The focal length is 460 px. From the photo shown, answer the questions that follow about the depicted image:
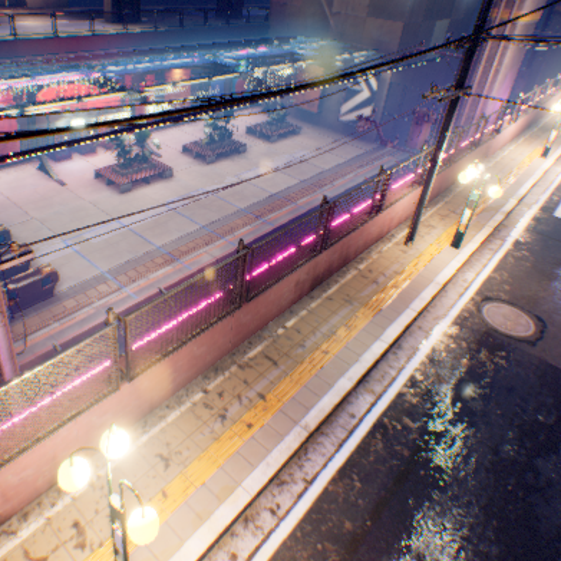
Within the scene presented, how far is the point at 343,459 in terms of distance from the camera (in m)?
7.55

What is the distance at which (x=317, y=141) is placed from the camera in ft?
119

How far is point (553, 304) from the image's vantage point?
11.8 metres

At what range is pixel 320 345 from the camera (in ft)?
30.0

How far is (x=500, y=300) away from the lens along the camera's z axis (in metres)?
11.6

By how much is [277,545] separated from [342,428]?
7.05 ft

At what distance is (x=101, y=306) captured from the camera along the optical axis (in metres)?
17.7

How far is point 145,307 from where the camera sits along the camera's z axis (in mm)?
5864

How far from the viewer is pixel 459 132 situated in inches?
549

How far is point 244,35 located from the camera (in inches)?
1429

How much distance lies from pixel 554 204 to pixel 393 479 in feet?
43.9

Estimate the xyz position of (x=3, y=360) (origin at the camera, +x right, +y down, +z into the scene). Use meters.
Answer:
(-4.43, 1.26, 7.08)

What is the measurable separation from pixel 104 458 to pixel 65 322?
1161 centimetres

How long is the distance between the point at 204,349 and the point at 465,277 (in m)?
7.47

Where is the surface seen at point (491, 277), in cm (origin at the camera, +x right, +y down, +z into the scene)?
(527, -17, 1236)

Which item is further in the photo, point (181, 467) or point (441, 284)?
point (441, 284)

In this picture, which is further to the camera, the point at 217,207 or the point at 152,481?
the point at 217,207

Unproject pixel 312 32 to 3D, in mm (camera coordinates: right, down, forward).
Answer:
(2533, -20574, 36198)

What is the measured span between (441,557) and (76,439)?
500 cm

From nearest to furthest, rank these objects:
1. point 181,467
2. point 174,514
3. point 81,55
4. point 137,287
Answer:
point 174,514 < point 181,467 < point 137,287 < point 81,55

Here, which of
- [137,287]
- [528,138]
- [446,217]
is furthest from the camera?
[528,138]

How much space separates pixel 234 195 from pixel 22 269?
1260cm

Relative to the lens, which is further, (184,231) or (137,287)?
(184,231)
